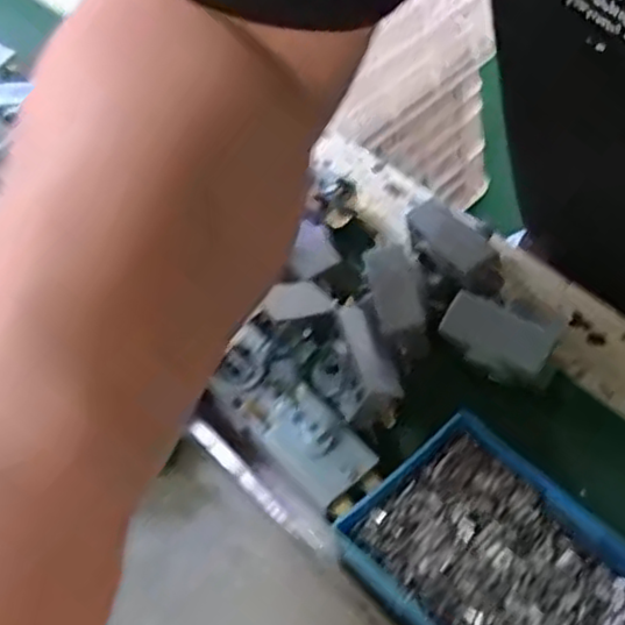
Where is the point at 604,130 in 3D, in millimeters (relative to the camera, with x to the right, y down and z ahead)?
(130, -80, 337)

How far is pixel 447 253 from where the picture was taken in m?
0.356

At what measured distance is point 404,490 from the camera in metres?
0.290

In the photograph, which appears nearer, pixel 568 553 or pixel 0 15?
pixel 568 553

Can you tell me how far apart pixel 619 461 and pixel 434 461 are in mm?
84

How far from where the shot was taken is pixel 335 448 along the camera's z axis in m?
0.304

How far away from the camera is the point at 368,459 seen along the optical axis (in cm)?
30.2

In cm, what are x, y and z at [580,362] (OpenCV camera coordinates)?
(11.3, 2.1, 32.1)

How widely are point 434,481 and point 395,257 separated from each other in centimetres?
10.7

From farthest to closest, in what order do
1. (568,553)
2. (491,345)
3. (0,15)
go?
(0,15) > (491,345) > (568,553)

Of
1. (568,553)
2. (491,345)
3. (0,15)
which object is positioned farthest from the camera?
(0,15)

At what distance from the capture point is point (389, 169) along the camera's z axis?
411 mm

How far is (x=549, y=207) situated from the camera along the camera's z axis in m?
0.349

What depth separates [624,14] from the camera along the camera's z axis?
0.793 ft

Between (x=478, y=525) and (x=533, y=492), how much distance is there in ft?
0.078

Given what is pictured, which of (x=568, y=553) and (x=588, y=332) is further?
(x=588, y=332)

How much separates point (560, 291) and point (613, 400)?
59 millimetres

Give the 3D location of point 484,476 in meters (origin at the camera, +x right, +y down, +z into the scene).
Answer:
(0.066, 0.062, 0.291)

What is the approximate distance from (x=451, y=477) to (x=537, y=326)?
71 mm

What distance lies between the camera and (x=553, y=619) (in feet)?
0.849

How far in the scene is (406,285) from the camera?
340 mm

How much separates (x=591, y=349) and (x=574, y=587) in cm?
10.4

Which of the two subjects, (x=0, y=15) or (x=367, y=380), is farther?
(x=0, y=15)
